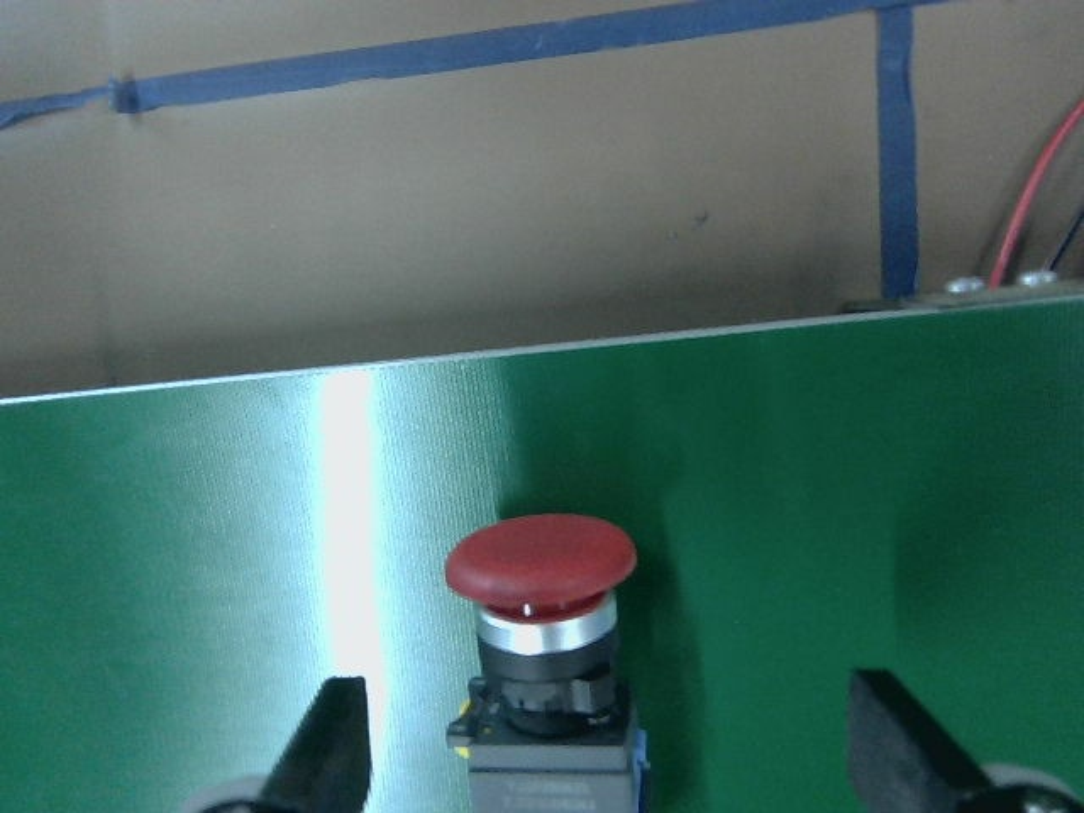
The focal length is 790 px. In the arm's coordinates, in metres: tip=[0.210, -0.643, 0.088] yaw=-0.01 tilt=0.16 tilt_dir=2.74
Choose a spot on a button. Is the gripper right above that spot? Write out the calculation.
Button: at (544, 627)
Going straight down, the gripper lands at: (603, 687)
Offset right in the image ≈ -0.011 m
Offset up in the image ≈ 0.014 m
Image right, in the arm's axes = (cos(yaw), sin(yaw)) = (cos(-0.01), sin(-0.01)) = (1.000, -0.010)
Image up, in the arm's axes = (-sin(yaw), cos(yaw)) = (0.010, 1.000)
Move = offset right * image right + offset up * image up = -0.011 * (1.000, -0.010) + 0.014 * (0.010, 1.000) = (-0.011, 0.014) m
Goal = tip + move = (0.210, -0.643) + (-0.011, 0.014) = (0.199, -0.629) m
Distance to move = sqrt((-0.011)^2 + 0.014^2) = 0.018 m
Lined up (within 0.02 m)? 0.018 < 0.02, so yes
